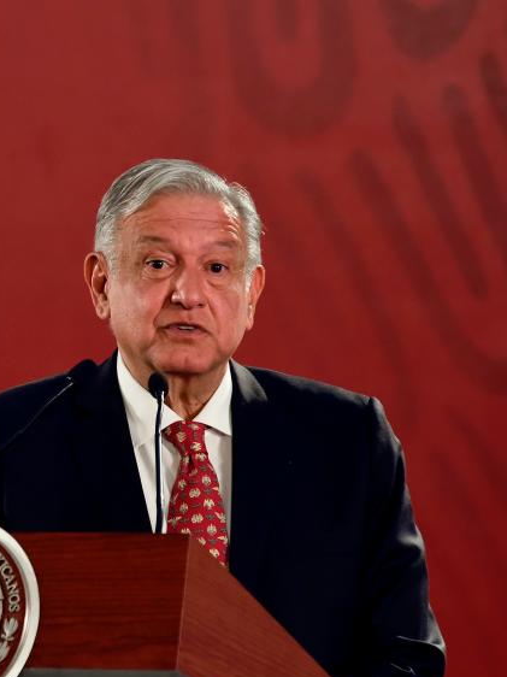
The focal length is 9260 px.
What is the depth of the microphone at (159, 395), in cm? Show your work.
Opposite edges: (157, 372), (157, 533)
Actual size across the line of sight ~ 16.1 cm
Size in pixels = 533 - 372 = 161 px
Depth = focal length * actual size / size in pixels = 9260 * 16.1 / 161 = 926.0 cm
